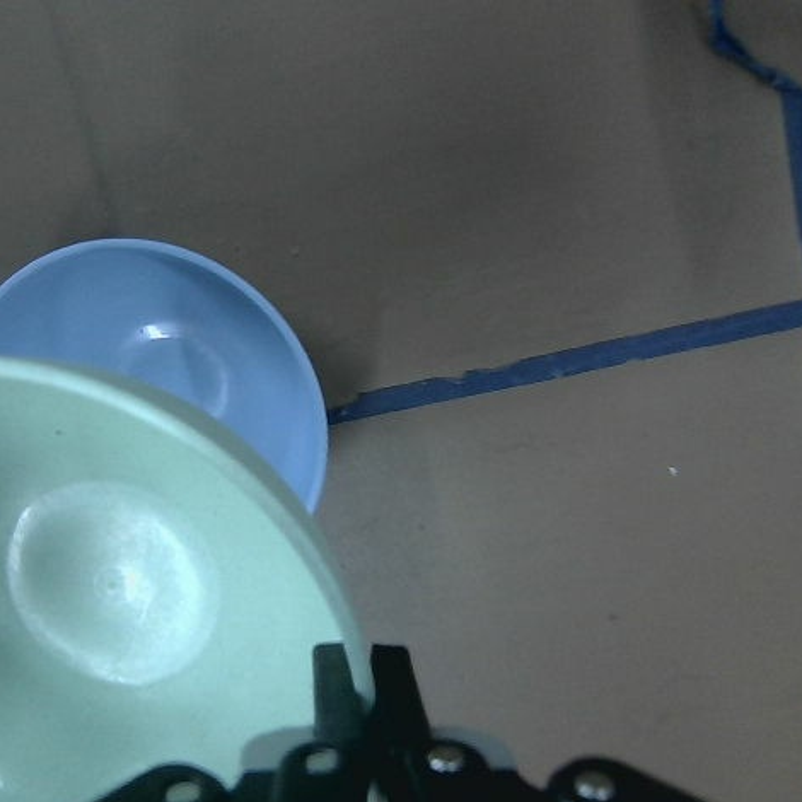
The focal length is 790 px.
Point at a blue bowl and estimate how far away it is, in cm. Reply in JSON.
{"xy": [162, 348], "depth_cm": 30.9}
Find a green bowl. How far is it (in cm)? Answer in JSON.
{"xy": [28, 598], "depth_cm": 20.3}
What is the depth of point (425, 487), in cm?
32.1
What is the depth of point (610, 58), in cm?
27.6
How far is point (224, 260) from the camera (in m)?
0.31
